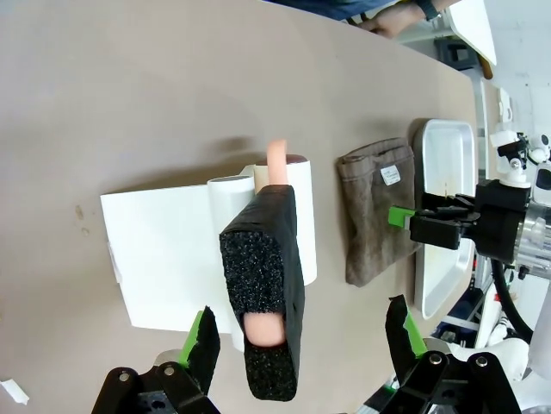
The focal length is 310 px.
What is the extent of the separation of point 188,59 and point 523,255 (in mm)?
374

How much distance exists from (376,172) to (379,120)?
78mm

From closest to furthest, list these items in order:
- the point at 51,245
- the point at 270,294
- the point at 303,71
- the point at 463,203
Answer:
1. the point at 270,294
2. the point at 51,245
3. the point at 303,71
4. the point at 463,203

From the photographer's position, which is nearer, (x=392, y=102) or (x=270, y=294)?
(x=270, y=294)

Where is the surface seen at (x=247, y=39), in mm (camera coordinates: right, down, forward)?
(-26, -157, 255)

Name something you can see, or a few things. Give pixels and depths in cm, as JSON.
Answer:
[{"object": "table", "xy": [129, 85], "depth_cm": 19.8}]

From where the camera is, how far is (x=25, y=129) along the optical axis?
6.09 inches

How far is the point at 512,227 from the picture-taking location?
0.875ft

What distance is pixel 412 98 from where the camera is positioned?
0.452 m

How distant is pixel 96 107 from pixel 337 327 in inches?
14.14

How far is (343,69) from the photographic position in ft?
1.113

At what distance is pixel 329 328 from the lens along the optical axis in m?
0.371

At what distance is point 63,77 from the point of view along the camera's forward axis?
0.166m

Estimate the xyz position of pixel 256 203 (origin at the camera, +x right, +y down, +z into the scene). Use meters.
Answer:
(-0.009, -0.003, 0.137)

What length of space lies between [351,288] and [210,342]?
30.5 centimetres

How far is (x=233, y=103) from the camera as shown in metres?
0.255

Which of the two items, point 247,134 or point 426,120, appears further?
point 426,120

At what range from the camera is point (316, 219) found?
333 millimetres
